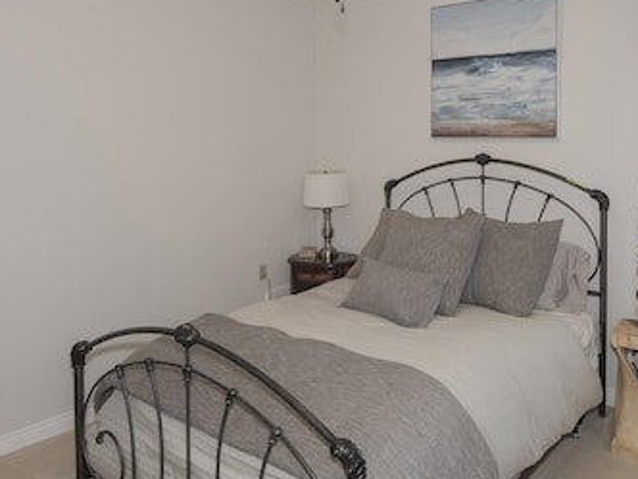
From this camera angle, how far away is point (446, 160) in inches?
158

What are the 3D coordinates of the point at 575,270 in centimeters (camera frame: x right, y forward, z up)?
(140, 324, -17)

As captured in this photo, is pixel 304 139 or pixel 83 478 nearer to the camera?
pixel 83 478

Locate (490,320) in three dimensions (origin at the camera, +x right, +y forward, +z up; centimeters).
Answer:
(83, 291, -38)

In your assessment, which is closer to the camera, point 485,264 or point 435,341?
point 435,341

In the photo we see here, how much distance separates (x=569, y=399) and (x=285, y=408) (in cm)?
145

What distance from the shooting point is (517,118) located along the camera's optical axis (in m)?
3.60

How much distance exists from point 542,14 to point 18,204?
3.03 m

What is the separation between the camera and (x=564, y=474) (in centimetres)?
285

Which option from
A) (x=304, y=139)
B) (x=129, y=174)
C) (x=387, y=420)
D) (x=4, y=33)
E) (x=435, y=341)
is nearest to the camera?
(x=387, y=420)

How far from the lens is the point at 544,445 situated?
2.55 metres

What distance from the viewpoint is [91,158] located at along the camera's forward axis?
3.51 m

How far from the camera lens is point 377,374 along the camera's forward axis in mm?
2273

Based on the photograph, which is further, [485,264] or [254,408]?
[485,264]

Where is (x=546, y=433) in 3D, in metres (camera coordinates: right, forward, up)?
(0.96, 2.57, -0.81)

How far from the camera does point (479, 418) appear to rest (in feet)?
7.33

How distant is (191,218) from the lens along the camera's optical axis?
13.2 ft

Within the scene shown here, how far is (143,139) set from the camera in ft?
12.2

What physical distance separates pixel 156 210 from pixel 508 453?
2466mm

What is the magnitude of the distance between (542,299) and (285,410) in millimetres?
1713

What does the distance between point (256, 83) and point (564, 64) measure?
207 centimetres

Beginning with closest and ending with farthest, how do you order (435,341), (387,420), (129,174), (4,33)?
(387,420) → (435,341) → (4,33) → (129,174)

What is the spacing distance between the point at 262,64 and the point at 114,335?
2.41 metres
